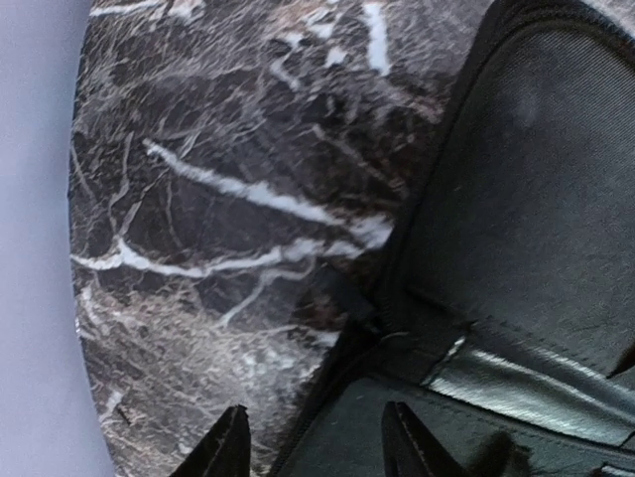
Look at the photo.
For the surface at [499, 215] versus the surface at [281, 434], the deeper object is the surface at [281, 434].
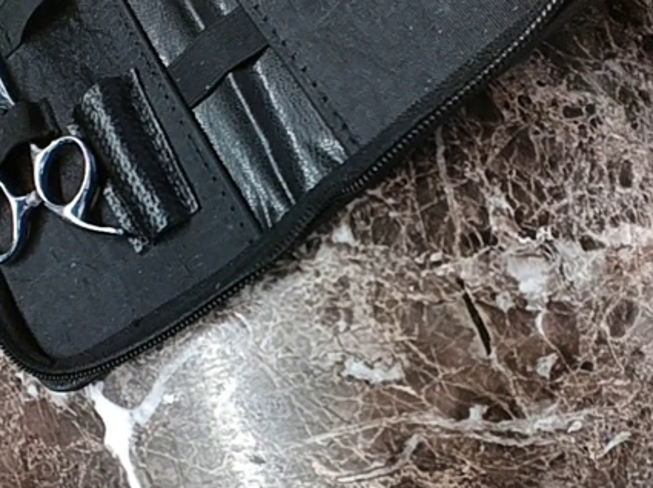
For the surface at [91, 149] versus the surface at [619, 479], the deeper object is the surface at [91, 149].
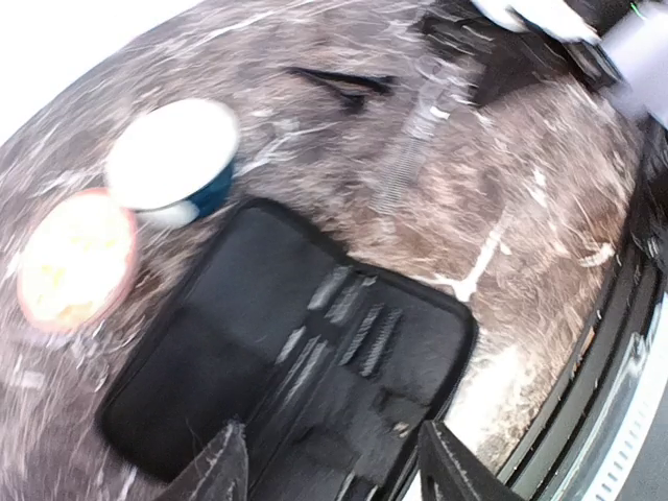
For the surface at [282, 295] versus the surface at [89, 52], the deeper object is the surface at [89, 52].
